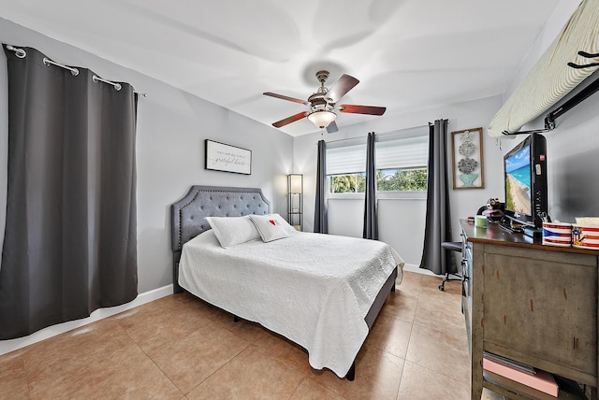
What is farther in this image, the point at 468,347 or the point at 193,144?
the point at 193,144

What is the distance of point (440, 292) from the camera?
2658 mm

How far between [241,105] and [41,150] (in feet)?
6.96

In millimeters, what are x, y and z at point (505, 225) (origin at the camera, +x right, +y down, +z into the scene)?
(1614, 201, 1690)

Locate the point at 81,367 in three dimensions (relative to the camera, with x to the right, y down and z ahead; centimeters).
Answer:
(-154, 119, 153)

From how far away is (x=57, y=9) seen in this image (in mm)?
1580

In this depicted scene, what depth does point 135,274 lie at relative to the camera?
7.48 feet

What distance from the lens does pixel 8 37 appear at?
5.49ft

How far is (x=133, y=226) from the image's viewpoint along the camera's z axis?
227cm

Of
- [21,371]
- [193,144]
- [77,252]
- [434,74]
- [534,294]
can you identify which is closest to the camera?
[534,294]

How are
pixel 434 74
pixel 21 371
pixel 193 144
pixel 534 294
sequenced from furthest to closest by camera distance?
pixel 193 144
pixel 434 74
pixel 21 371
pixel 534 294

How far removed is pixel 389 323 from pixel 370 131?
2939 millimetres

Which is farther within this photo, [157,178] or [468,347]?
[157,178]

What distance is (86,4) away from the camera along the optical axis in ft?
5.02

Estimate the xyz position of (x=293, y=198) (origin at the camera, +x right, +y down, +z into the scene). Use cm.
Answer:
(-13, -3, 450)

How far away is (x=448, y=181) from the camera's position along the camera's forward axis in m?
3.13

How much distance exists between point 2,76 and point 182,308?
2.46m

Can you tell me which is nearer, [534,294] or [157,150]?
[534,294]

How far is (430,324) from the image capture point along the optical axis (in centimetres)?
202

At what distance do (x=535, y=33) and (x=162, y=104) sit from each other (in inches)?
145

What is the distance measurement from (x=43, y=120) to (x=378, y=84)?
3.25m

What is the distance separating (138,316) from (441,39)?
385cm

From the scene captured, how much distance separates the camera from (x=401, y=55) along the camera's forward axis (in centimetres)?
206
